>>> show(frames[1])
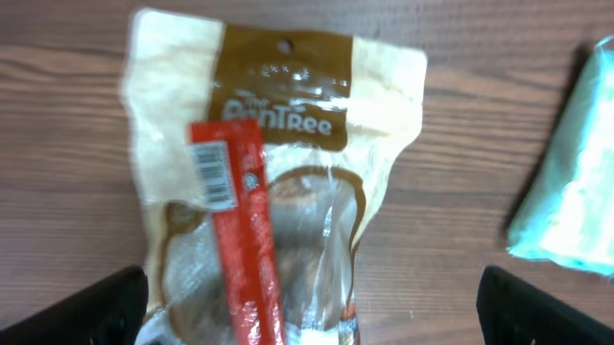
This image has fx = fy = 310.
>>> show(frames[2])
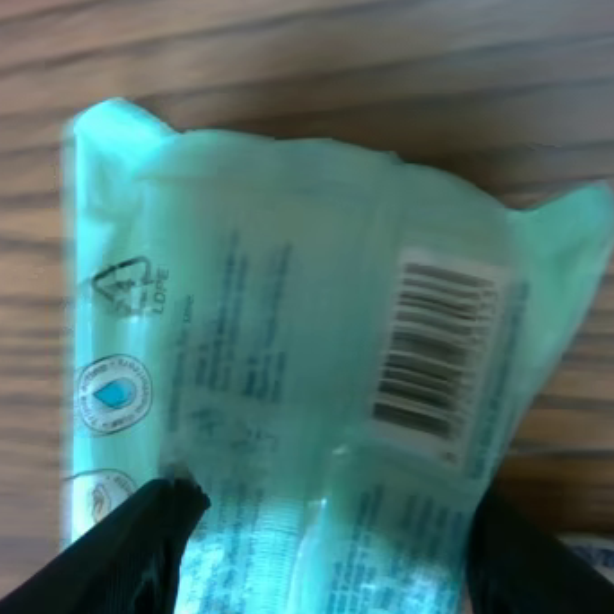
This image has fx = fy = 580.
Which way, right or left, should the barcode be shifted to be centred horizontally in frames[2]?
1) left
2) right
1)
